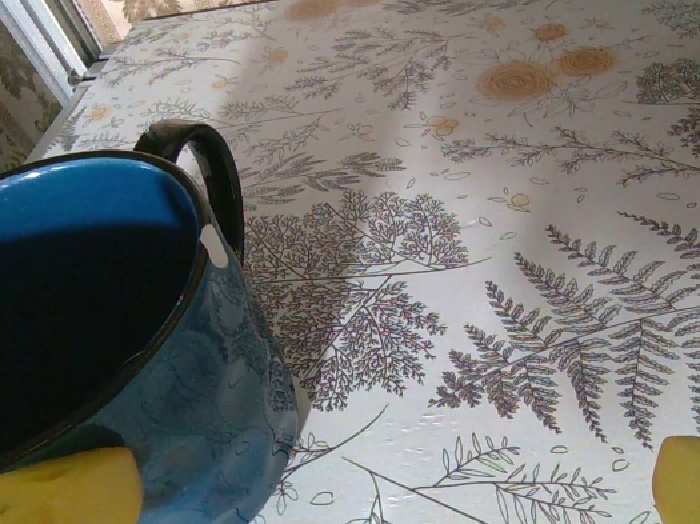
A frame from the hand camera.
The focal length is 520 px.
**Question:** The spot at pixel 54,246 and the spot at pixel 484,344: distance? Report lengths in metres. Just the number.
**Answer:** 0.14

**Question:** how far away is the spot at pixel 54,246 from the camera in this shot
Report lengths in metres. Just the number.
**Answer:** 0.15

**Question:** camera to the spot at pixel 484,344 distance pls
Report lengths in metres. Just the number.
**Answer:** 0.18

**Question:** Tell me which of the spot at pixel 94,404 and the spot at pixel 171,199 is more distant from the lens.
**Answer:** spot at pixel 171,199

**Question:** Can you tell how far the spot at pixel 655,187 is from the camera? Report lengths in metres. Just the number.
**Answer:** 0.21

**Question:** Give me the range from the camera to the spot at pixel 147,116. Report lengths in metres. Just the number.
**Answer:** 0.33

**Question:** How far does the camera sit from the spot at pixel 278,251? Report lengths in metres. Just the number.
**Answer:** 0.23

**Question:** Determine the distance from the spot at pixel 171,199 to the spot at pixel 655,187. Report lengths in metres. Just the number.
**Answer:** 0.19

